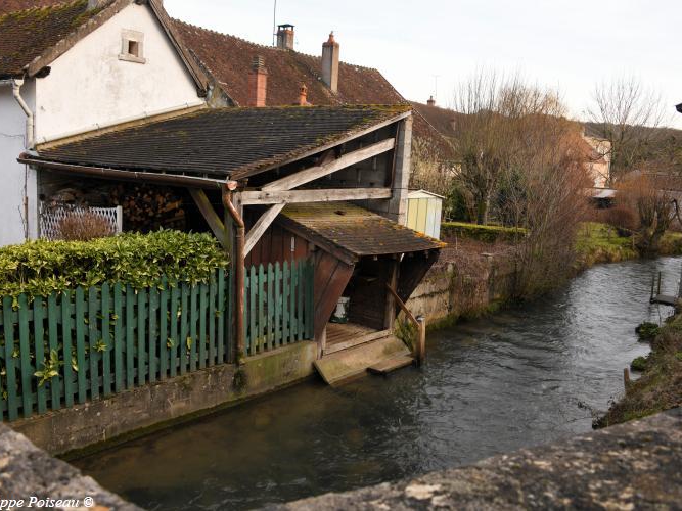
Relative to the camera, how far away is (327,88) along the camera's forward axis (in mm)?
27361

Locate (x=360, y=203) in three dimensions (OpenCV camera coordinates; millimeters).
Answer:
(392, -1038, 12752)

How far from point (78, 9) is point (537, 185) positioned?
13.0 meters

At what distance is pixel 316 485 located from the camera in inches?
284

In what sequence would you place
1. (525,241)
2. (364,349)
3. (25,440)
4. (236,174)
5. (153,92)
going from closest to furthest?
(25,440), (236,174), (364,349), (153,92), (525,241)

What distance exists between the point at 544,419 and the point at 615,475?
7.51m

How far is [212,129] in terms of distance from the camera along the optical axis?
11903mm

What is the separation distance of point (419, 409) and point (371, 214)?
4.00m

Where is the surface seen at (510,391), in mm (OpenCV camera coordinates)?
(2882, 2317, 10717)

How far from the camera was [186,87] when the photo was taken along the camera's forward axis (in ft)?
47.3

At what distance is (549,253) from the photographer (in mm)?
18241

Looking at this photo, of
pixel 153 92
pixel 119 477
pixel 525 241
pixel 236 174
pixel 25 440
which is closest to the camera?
pixel 25 440

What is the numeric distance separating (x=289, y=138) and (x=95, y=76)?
15.6ft

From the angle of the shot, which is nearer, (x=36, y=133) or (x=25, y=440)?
(x=25, y=440)

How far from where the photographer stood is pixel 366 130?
10.6 meters

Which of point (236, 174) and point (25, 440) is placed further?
point (236, 174)

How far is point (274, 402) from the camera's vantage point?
9436mm

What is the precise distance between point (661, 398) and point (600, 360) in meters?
5.14

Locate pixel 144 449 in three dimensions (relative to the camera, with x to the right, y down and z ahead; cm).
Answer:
(-234, 231, 762)

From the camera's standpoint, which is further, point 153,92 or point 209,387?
point 153,92

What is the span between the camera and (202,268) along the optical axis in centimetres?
862

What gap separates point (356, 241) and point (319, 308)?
4.07ft

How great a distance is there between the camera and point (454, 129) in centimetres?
2784
